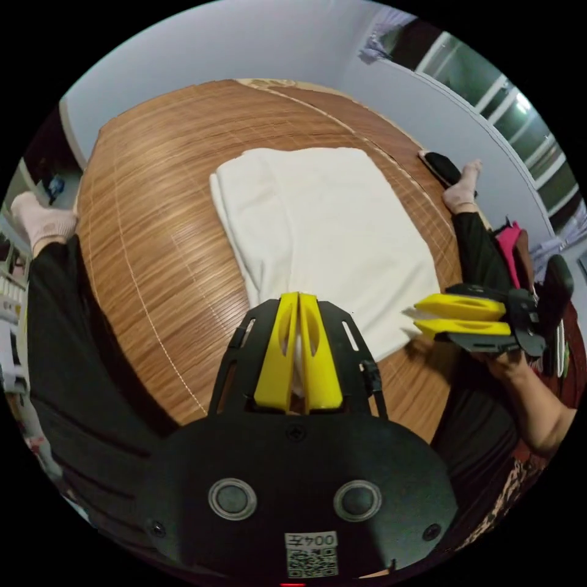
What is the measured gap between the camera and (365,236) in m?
0.233

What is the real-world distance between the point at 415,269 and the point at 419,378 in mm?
185

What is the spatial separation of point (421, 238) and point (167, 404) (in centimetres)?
46.7

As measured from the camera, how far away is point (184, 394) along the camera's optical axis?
0.493 ft

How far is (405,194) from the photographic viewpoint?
354mm

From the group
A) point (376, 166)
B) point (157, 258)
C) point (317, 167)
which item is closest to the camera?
point (157, 258)

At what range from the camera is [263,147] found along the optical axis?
27.7cm

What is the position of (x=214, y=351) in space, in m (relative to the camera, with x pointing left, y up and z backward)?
(0.089, -0.057, -0.172)

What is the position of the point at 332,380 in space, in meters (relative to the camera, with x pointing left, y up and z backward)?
(-0.016, -0.035, -0.069)

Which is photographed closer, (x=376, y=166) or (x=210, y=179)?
(x=210, y=179)

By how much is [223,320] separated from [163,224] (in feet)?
0.562

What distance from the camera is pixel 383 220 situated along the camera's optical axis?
252 millimetres

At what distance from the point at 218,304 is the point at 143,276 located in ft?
0.379

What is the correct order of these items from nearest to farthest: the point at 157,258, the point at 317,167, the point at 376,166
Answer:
1. the point at 157,258
2. the point at 317,167
3. the point at 376,166

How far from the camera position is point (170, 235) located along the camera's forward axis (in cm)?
19.1

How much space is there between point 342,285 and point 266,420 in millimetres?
178

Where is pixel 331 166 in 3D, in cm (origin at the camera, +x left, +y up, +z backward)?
(-6.4, 24.2, -25.7)

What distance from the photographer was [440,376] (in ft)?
0.811

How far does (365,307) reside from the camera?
20.5cm

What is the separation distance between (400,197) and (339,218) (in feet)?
0.847

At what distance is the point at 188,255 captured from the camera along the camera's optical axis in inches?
7.52

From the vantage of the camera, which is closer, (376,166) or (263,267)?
(263,267)

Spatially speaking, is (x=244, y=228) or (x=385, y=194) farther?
(x=385, y=194)
